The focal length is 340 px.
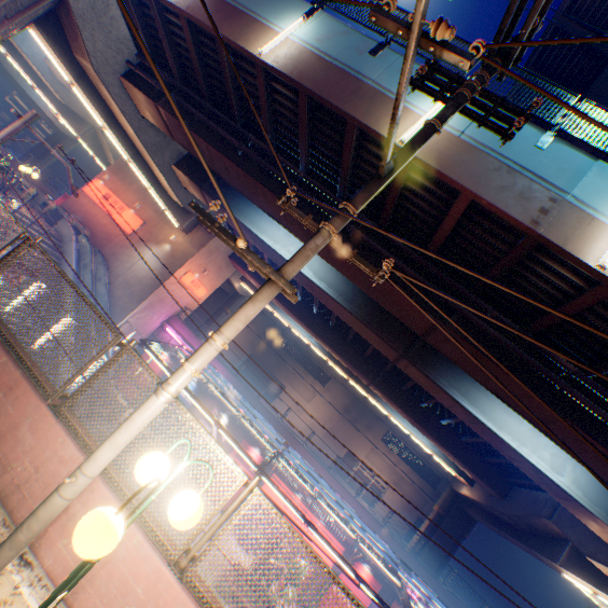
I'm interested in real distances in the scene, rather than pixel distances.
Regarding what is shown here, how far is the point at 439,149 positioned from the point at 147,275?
77.0 feet

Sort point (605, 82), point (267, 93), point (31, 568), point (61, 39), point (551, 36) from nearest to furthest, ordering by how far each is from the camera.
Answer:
point (31, 568) → point (267, 93) → point (61, 39) → point (605, 82) → point (551, 36)

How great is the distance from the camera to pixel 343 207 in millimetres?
4389

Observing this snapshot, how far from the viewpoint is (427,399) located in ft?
80.2

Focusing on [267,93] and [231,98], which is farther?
[231,98]

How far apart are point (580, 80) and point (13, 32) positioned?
82.3ft

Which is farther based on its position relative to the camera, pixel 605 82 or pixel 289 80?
pixel 605 82

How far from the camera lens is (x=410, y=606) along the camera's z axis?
12.4m

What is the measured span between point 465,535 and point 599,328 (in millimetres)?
31145

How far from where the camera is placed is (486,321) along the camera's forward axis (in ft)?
34.0

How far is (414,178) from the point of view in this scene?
30.1ft

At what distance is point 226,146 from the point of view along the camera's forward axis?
43.0 ft

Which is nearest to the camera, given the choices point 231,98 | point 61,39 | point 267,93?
point 267,93

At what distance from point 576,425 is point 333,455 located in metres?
38.6

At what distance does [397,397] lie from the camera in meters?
25.7

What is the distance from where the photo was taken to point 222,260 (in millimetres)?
29918

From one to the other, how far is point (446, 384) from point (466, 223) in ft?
27.7

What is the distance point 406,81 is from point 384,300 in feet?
31.0

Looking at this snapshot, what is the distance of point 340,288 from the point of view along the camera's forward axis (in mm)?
16762

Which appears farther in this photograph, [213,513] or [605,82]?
[605,82]

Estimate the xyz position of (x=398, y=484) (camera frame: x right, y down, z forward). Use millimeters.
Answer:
(11656, 22325, 43091)

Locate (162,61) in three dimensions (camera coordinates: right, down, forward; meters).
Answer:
(-5.97, -10.18, 14.33)

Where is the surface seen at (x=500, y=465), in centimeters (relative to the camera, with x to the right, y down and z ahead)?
(1328, 1087, 2352)
